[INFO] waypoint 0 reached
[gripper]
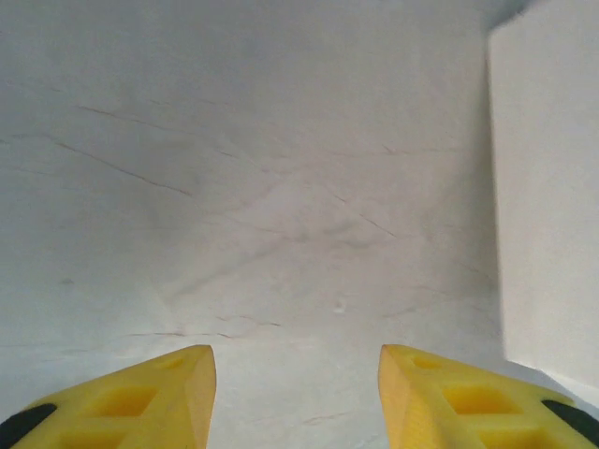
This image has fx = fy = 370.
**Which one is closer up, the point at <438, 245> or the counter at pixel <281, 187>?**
counter at pixel <281, 187>

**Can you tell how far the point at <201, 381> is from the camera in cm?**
8.1

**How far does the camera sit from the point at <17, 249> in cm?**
14.4

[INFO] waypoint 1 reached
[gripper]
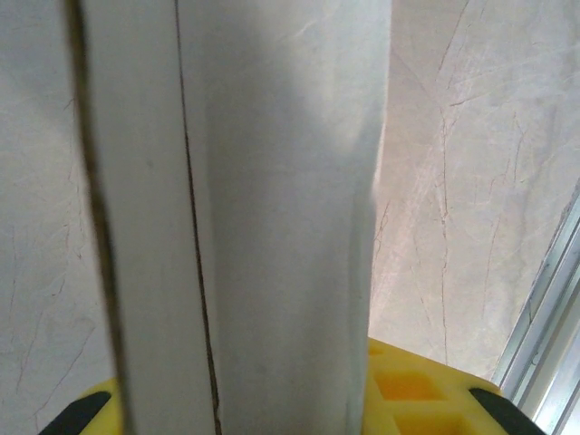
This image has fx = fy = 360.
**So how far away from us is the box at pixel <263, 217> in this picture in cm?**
5.9

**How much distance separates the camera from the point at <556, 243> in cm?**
19.0

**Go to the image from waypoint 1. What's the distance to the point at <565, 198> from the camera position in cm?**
18.6

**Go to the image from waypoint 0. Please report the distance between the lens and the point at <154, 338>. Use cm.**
17.1

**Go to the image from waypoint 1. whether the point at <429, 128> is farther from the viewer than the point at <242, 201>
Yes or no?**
Yes.

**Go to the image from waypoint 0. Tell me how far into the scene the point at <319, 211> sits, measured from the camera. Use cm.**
19.7

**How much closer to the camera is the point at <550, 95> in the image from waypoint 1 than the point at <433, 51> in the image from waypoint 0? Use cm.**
3.4

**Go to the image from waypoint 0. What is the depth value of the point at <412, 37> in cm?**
20.4

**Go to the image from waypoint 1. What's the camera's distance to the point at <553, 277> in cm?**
19.3

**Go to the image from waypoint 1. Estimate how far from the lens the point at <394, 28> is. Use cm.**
16.8

